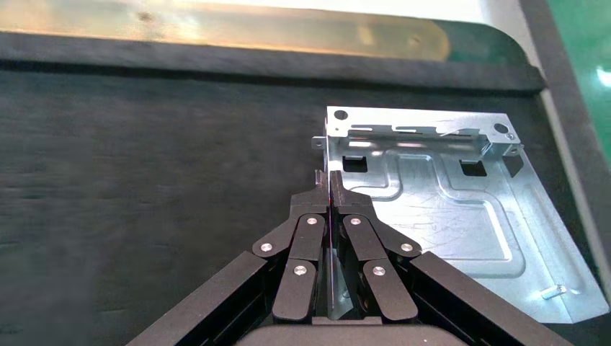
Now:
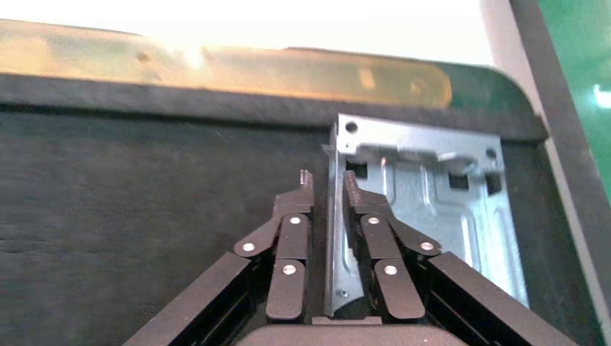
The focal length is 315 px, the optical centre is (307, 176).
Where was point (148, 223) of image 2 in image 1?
[156, 172]
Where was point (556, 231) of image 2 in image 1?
[551, 176]
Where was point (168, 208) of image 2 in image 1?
[175, 158]
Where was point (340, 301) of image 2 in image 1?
hidden
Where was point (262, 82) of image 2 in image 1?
[263, 39]
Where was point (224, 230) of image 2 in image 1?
[230, 177]
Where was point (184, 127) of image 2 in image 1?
[188, 83]
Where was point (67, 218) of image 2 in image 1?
[79, 167]
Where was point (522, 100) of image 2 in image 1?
[519, 54]
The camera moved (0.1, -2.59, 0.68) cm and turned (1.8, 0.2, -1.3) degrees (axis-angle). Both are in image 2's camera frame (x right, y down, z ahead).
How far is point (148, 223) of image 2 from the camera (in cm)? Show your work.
Same point in image 1: (156, 172)
Lens distortion: small
Without the rotation = (156, 172) rotated by (-1.8, -0.2, 1.3) degrees = (155, 178)
Shift in y = 178 - 223 = -45 px
Pixels from centre = 178 - 176 = 2 px
Depth = (focal length * move down - pixels from centre * move ahead) / shift = (315 * (-2.59) - 2 * 0.68) / (-45) = (-815.85 - 1.36) / (-45) = -817.21 / (-45) = 18.2 cm
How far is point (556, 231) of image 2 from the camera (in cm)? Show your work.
Same point in image 1: (551, 176)
Lens distortion: small
Without the rotation = (551, 176) rotated by (-1.8, -0.2, 1.3) degrees = (549, 191)
Shift in y = 191 - 231 = -40 px
Pixels from centre = 191 - 176 = 15 px
Depth = (focal length * move down - pixels from centre * move ahead) / shift = (315 * (-2.59) - 15 * 0.68) / (-40) = (-815.85 - 10.2) / (-40) = -826.05 / (-40) = 20.7 cm
